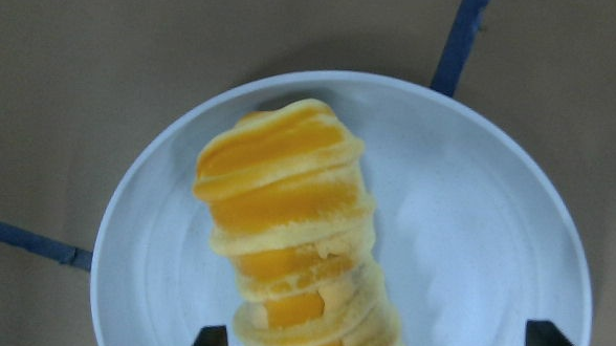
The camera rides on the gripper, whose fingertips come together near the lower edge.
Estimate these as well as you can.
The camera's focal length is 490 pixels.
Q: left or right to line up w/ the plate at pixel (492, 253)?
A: right
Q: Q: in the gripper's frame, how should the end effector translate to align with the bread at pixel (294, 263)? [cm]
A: left: 2.6 cm / up: 2.0 cm
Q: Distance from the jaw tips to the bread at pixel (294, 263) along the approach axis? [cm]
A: about 1.0 cm
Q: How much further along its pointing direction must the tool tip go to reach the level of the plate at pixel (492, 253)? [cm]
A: about 4.6 cm
